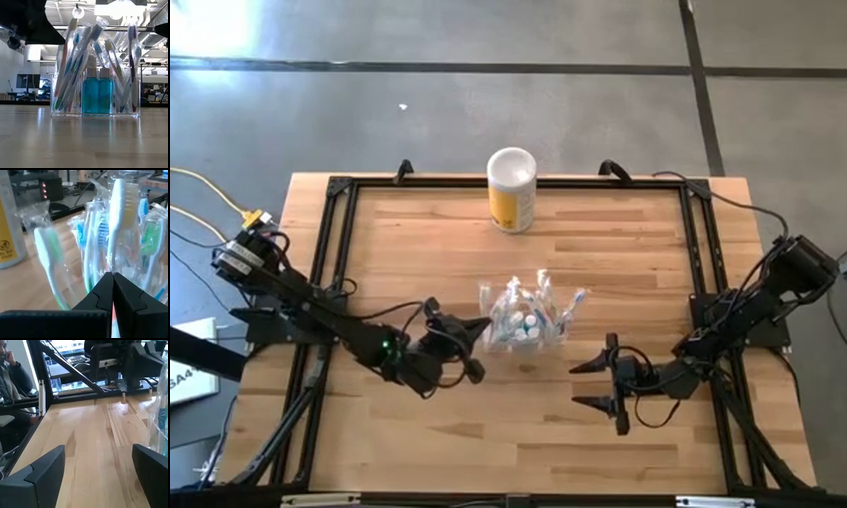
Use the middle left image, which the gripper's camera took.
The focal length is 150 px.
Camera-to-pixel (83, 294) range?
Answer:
298 millimetres
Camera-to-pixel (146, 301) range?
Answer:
62 millimetres
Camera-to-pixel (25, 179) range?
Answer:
3239 millimetres
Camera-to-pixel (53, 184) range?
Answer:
3341 millimetres
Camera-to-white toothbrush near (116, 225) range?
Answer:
121 millimetres
